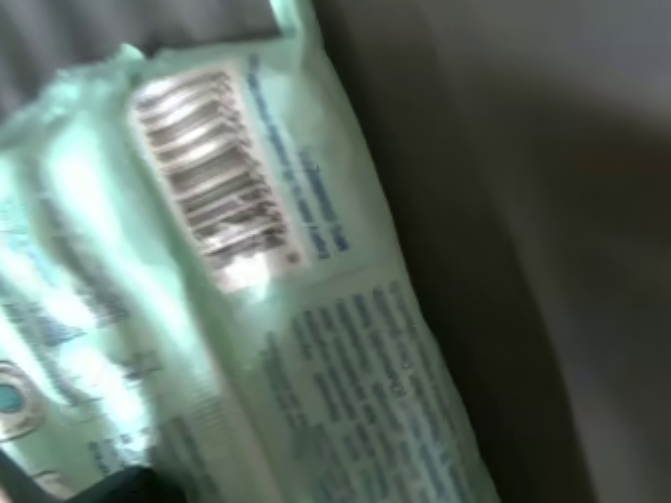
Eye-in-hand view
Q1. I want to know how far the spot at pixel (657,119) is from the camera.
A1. About 3.3 inches

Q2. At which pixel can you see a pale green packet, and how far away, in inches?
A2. (265,317), 3.4 inches

